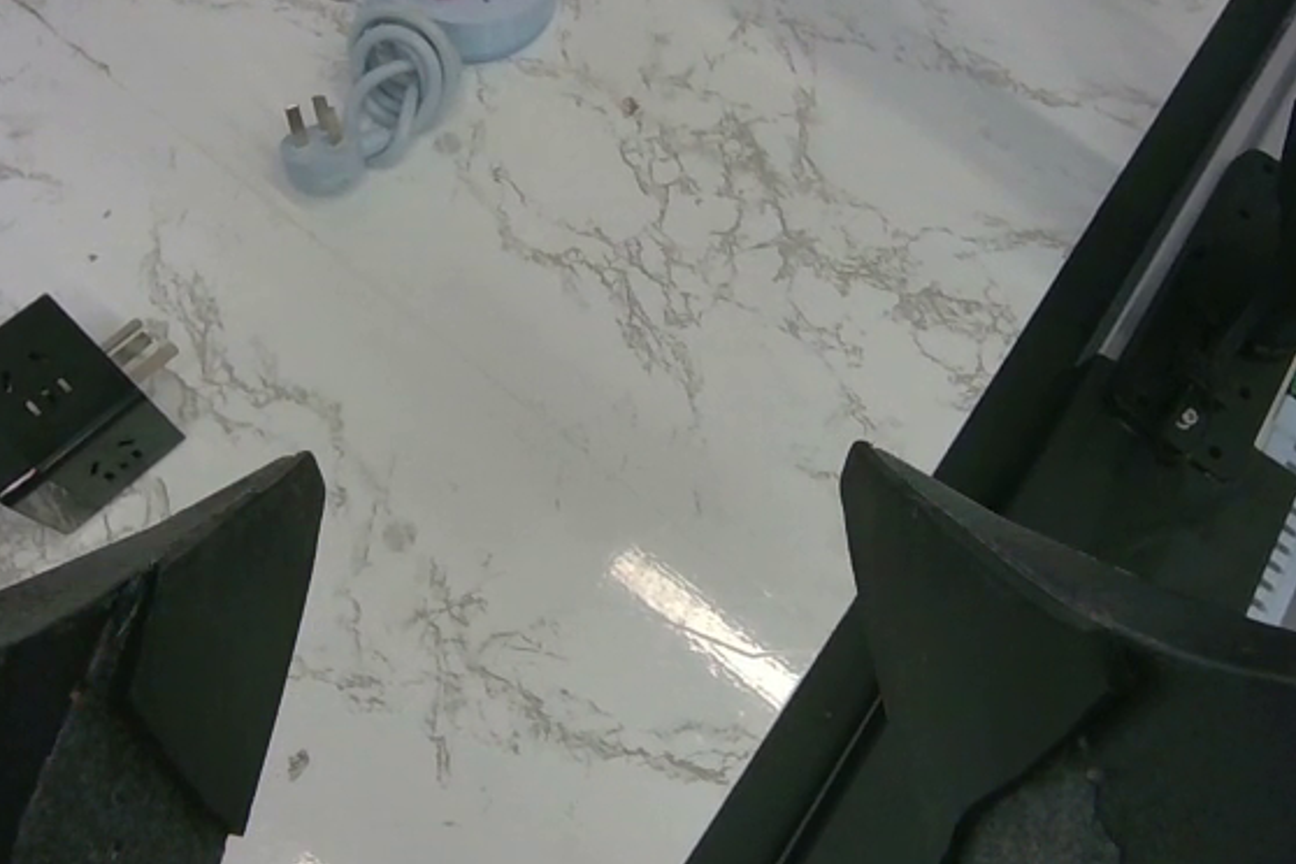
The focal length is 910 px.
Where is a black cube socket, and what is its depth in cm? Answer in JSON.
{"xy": [36, 405], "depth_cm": 32.3}
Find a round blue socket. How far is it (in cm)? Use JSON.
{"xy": [491, 19], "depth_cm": 44.8}
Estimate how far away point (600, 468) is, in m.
0.401
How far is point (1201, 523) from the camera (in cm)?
42.2
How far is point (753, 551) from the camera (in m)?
0.397
